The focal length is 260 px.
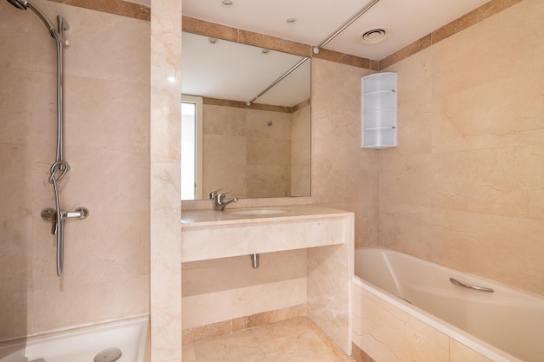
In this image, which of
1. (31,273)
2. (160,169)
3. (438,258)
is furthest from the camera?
(438,258)

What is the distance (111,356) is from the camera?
1436mm

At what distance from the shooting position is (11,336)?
4.69 feet

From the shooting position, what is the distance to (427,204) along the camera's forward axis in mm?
2045

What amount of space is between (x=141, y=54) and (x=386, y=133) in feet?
6.48

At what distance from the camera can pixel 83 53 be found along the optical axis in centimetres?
153

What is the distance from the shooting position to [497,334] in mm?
1479

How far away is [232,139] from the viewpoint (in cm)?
198

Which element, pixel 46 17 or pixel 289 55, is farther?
pixel 289 55

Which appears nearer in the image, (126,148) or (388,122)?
(126,148)

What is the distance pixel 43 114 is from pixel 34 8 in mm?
520

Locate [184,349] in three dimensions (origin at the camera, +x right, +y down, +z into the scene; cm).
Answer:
(-59, 113, 175)

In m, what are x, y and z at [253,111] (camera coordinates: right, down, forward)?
(-0.15, -0.54, 2.04)

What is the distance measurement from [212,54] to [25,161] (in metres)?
1.31

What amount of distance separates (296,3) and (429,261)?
2070 millimetres

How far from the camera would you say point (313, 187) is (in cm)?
220

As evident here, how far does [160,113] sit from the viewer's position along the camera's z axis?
3.96 ft

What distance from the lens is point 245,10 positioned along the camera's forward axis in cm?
174

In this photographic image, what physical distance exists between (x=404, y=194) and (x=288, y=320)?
4.69 ft

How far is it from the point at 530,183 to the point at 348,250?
3.52 ft

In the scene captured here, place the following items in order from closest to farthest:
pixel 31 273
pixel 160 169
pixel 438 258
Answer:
pixel 160 169
pixel 31 273
pixel 438 258

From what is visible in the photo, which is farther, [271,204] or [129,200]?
[271,204]

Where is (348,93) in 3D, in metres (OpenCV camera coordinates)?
(0.69, -0.78, 2.34)
